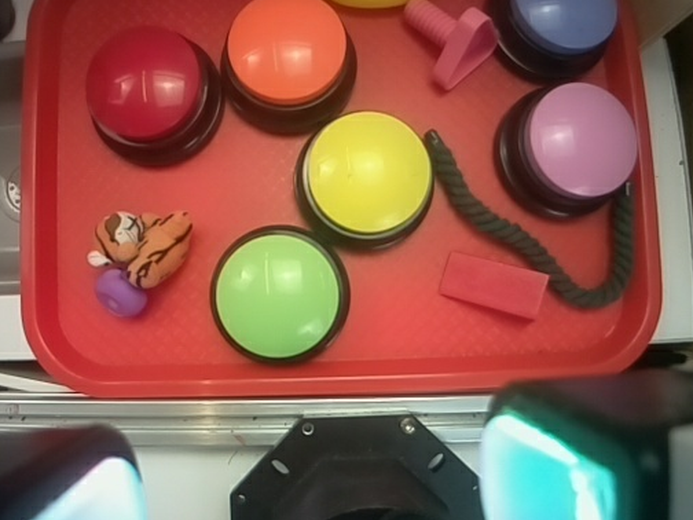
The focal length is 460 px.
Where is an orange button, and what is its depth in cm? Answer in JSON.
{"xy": [288, 48], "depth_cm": 25.6}
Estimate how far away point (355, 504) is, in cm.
20.8
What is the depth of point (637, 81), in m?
0.29
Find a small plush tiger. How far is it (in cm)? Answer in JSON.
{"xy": [149, 241], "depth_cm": 26.5}
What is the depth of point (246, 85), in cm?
26.1
